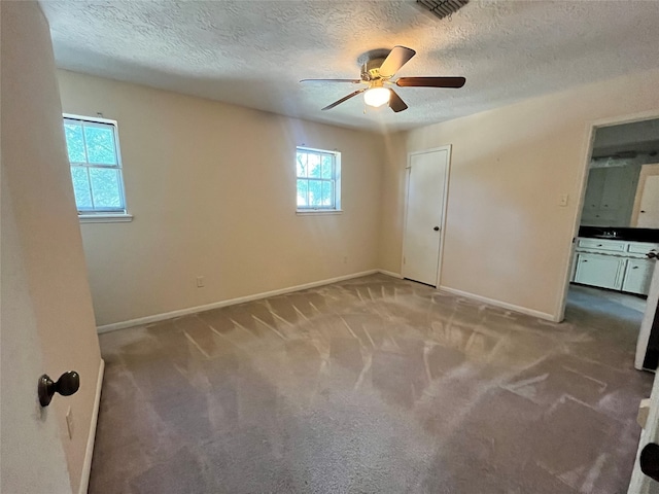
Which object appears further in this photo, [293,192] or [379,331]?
[293,192]

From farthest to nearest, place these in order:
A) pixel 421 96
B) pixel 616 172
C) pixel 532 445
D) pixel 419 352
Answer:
pixel 616 172
pixel 421 96
pixel 419 352
pixel 532 445

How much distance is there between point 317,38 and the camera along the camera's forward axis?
194 cm

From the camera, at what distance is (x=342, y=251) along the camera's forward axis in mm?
4621

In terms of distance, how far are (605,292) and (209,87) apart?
19.4ft

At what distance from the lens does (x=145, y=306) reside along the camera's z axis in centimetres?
301

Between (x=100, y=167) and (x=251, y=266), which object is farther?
(x=251, y=266)

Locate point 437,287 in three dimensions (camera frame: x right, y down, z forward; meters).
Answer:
(1.62, 0.61, 4.24)

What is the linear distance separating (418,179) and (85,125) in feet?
13.3

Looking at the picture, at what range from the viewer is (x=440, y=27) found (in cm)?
182

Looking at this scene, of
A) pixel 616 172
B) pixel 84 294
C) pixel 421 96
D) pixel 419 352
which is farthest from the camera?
pixel 616 172

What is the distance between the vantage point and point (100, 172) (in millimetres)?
2684

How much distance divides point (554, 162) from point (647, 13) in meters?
1.51

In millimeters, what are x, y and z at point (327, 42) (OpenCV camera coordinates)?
(-11, -1443, 1988)

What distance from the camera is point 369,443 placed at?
1568mm

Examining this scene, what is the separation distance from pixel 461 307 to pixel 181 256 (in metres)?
3.40

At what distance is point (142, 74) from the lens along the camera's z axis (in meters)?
2.51

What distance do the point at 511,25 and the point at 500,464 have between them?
256cm

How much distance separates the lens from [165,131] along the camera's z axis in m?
2.90

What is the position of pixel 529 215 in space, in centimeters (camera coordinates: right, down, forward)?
(229, -36, 323)

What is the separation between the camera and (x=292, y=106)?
3.33 meters

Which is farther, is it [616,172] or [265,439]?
[616,172]

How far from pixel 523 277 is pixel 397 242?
1914 millimetres
